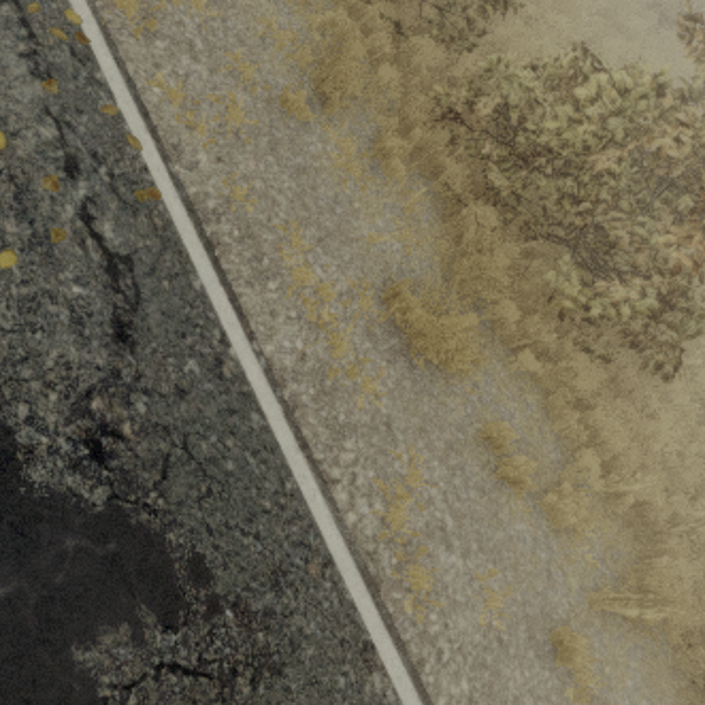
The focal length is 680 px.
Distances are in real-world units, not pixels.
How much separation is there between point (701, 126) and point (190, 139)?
507 cm

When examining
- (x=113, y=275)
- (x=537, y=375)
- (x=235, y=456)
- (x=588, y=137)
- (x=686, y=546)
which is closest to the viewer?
(x=113, y=275)

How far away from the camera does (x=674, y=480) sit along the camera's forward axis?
371 inches

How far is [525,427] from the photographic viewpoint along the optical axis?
771cm

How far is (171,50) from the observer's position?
586 centimetres

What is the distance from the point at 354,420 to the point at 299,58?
385cm

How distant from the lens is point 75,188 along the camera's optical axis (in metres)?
4.64

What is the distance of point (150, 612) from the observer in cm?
429

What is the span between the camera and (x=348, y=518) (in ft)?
18.8

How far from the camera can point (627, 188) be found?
818 centimetres

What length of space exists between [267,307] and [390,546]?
2181mm

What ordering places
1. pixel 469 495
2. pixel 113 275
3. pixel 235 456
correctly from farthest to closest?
pixel 469 495, pixel 235 456, pixel 113 275

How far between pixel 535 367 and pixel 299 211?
3.04m

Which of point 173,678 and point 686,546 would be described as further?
point 686,546

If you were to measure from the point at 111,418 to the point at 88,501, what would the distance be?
528 millimetres

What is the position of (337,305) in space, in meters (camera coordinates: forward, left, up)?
(6.38, 0.16, 0.47)

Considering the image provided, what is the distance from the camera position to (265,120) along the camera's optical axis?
21.1 ft

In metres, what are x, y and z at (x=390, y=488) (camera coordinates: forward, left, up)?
(6.19, -0.28, -1.11)

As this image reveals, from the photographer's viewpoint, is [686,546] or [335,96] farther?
[686,546]

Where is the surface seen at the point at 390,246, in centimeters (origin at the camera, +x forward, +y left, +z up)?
(712, -37, 114)

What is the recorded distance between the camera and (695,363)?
34.1 ft

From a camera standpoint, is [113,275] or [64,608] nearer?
[64,608]

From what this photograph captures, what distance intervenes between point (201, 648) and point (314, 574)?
40.6 inches
